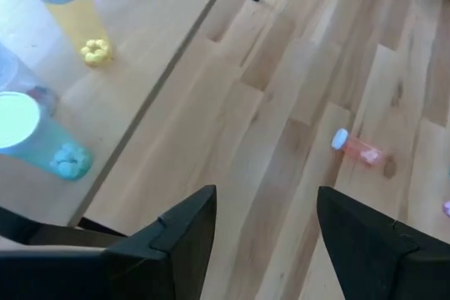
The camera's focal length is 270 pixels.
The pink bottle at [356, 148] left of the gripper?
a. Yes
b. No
b. No
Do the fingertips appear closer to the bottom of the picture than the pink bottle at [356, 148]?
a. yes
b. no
a. yes
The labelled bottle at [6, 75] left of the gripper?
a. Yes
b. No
a. Yes
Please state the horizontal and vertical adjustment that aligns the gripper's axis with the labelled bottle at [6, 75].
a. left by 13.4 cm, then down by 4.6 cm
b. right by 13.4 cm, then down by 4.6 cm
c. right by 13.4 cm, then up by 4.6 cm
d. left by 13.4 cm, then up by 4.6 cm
d. left by 13.4 cm, then up by 4.6 cm
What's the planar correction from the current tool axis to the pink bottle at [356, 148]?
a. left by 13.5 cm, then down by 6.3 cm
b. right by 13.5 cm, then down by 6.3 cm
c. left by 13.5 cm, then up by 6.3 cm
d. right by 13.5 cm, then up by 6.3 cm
b. right by 13.5 cm, then down by 6.3 cm
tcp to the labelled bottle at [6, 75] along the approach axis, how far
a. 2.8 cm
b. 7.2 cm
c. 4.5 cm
c. 4.5 cm
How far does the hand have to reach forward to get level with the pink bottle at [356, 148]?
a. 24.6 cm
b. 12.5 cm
a. 24.6 cm
